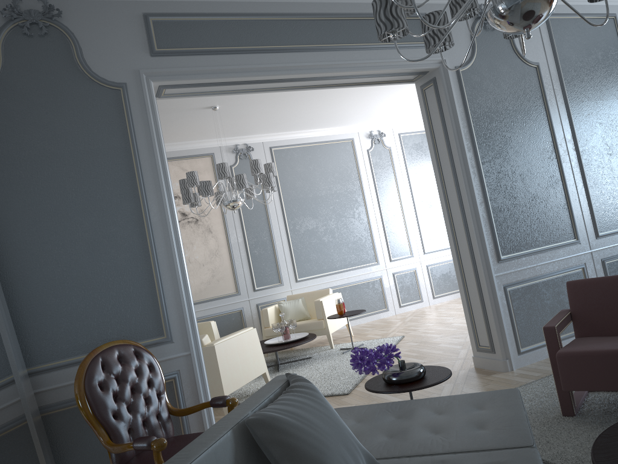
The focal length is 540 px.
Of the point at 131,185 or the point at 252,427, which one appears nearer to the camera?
the point at 252,427

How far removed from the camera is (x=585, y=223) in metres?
4.16

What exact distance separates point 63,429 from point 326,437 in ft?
5.86

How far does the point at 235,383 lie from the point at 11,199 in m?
2.14

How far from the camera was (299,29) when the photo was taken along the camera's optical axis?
11.2ft

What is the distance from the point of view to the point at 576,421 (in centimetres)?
260

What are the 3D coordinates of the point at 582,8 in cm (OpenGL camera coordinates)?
(228, 179, -447)

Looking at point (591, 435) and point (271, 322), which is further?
point (271, 322)

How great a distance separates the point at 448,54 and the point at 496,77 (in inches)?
17.5

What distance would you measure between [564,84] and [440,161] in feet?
4.13

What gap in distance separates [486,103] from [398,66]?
753 mm

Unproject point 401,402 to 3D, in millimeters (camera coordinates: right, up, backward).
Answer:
(392, -758, -2263)

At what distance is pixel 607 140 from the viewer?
14.4 ft

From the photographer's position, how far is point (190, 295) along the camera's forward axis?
116 inches

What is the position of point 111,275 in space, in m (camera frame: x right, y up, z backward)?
(-1.03, -0.27, -2.80)

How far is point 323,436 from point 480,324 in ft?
8.93

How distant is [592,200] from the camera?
13.8ft

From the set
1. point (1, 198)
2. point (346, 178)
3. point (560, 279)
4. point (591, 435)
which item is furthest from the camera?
point (346, 178)

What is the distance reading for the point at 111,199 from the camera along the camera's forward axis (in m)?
2.85

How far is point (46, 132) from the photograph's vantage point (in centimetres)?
277

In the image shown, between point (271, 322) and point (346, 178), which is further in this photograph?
point (346, 178)

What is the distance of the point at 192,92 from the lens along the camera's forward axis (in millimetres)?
3327

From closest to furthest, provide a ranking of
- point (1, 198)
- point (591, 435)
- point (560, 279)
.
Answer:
point (591, 435) < point (1, 198) < point (560, 279)
